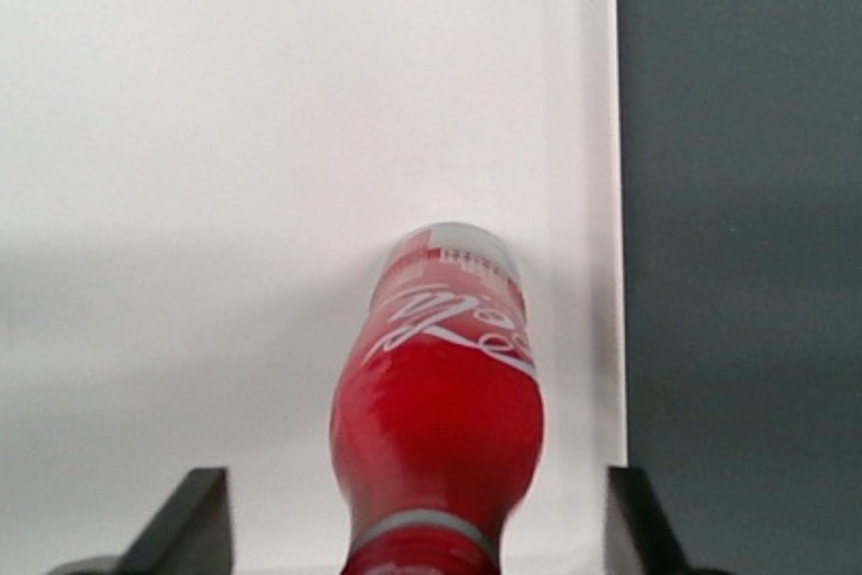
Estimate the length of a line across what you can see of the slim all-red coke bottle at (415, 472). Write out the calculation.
Real size: about 4.2 cm
Edge pixels: (336, 472), (533, 474)
Size in the image = sqrt((533 - 336)^2 + (474 - 472)^2) = 197 px
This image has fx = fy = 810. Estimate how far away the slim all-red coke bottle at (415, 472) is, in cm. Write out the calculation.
Distance from the camera = focal length * real size / size in the image = 810 * 4.2 / 197 = 17.3 cm
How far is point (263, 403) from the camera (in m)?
0.31
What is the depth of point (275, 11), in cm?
27.8
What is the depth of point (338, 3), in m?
0.28
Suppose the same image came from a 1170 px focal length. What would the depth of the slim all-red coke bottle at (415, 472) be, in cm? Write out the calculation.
Distance from the camera = focal length * real size / size in the image = 1170 * 4.2 / 197 = 24.9 cm
